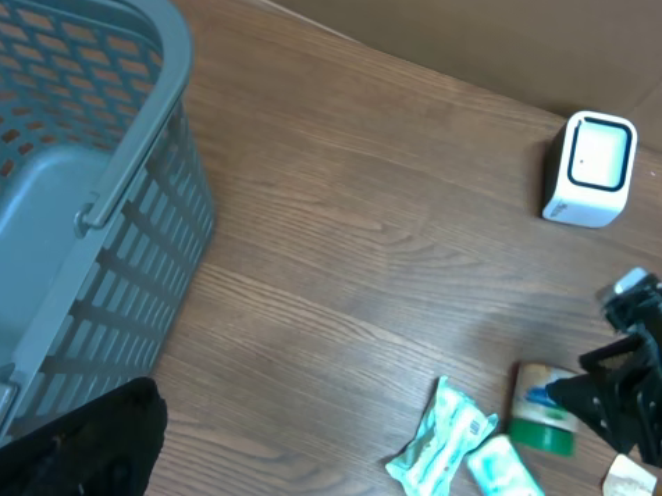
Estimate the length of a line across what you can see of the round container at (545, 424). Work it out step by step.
True size ≈ 9.0 cm
Edge pixels: (539, 449), (552, 367)
Size in pixels = √((552 - 539)² + (449 - 367)²) = 83 px
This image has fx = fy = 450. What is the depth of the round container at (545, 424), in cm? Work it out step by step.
Distance from the camera = focal length · true size / size in pixels = 450 · 9.0 / 83 = 48.8 cm
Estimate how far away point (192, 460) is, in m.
0.467
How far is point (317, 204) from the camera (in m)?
0.570
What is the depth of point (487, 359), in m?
0.531
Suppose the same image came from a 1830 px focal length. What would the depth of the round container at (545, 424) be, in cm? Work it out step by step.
Distance from the camera = focal length · true size / size in pixels = 1830 · 9.0 / 83 = 198.4 cm
